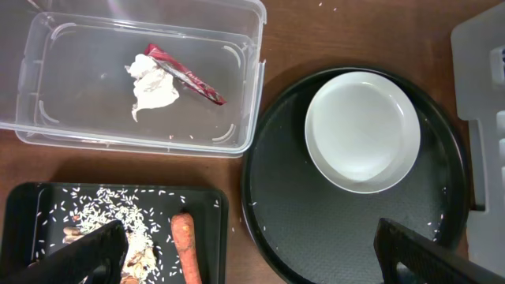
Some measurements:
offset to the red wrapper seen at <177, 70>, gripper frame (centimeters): left: 10.2 / up: 0.7 / forward: 28.5
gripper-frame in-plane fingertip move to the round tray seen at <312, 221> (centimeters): right: 9.1 / down: 20.6
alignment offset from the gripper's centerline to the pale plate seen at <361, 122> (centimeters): right: 17.4 / down: 8.0
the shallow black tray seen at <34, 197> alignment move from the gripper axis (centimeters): left: 29.1 / down: 14.3
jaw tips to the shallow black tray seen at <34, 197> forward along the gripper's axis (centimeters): 19.9
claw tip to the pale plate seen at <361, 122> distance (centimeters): 36.5
